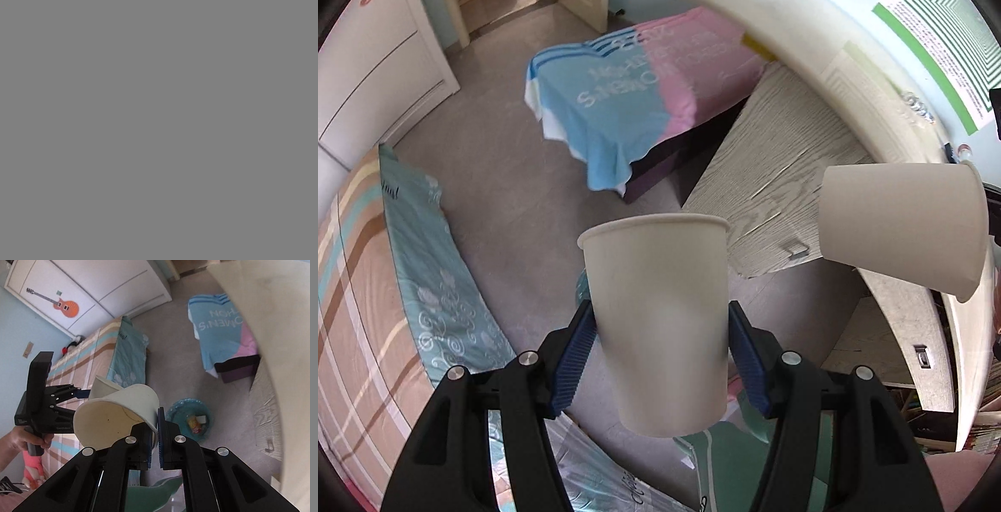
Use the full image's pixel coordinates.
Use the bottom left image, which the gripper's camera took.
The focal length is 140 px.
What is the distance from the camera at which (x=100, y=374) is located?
0.833 meters

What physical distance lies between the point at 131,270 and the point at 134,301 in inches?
17.92

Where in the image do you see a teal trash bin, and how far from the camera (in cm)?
[189,419], 79.0 cm

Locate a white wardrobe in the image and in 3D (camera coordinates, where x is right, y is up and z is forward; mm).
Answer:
(74, 277), at (-994, 1315, 1074)

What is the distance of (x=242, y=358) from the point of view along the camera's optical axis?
57.5 centimetres

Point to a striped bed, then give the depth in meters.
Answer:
(86, 358), 1.033 meters

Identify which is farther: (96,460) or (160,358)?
(160,358)

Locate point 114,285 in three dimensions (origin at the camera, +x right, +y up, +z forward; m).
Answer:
(-0.491, 1.202, 1.280)

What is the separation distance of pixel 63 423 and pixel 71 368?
3.965 ft

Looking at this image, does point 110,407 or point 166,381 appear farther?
point 166,381

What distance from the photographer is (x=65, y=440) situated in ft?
2.711

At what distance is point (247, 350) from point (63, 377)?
1523 millimetres

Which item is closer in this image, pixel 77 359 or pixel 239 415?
pixel 239 415

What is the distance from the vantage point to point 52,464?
0.865m

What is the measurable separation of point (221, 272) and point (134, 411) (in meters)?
0.388

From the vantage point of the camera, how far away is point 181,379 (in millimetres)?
1055

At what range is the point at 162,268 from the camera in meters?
1.436

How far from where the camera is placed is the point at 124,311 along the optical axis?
1.674 m

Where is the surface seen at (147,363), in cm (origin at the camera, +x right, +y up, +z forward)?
(-7.2, 21.4, 129.3)

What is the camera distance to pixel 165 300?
1490 millimetres
